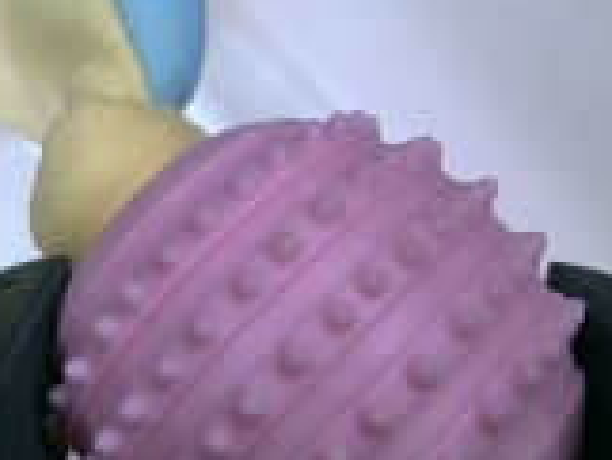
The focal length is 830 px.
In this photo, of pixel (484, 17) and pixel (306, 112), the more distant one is pixel (306, 112).
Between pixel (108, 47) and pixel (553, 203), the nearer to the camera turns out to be pixel (108, 47).
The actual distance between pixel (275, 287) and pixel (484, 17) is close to 0.205 metres.
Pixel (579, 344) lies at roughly 0.089 metres from the camera.
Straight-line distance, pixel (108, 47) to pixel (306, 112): 0.236 metres.
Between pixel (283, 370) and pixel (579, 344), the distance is 0.034 metres.
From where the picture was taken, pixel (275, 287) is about 0.077 metres away.
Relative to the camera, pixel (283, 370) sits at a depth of 0.074 metres.
